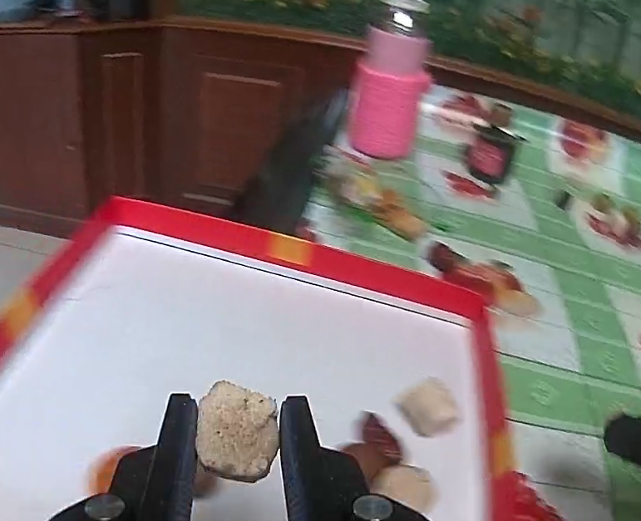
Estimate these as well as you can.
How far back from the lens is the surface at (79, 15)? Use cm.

About 125.4 cm

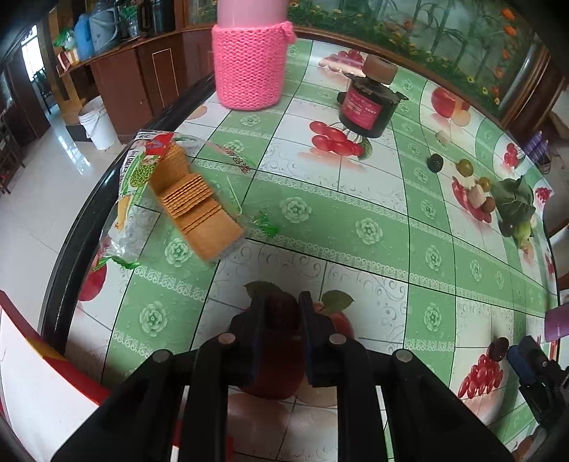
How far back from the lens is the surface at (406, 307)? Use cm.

About 13.4 cm

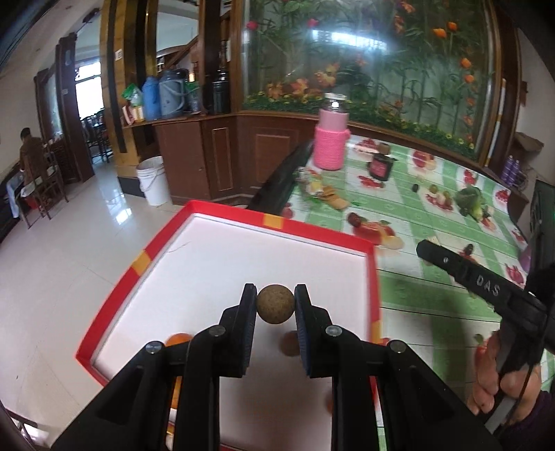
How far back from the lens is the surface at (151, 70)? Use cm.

About 123.5 cm

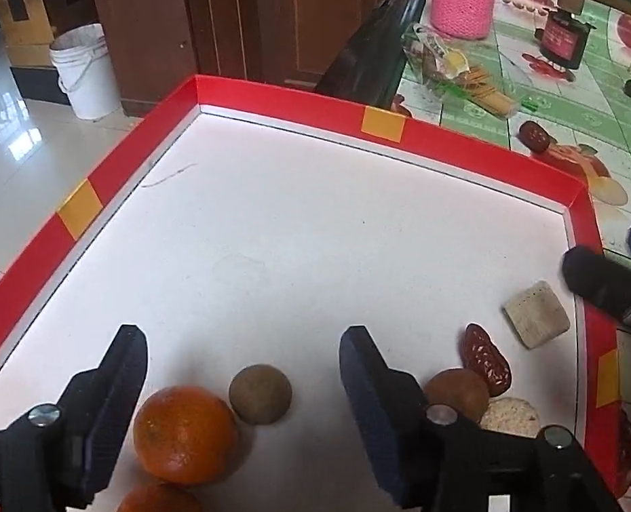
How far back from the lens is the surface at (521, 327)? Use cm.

About 17.2 cm

